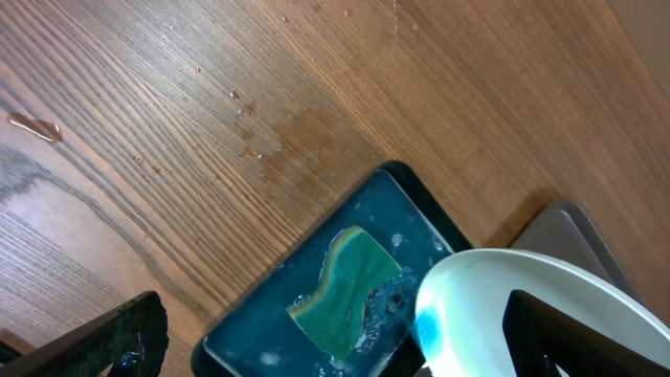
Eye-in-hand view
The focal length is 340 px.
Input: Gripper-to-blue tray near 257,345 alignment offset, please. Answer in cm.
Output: Left: 7.8 centimeters, down: 21.5 centimeters
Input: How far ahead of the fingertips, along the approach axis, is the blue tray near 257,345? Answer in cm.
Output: Around 16.3 centimeters
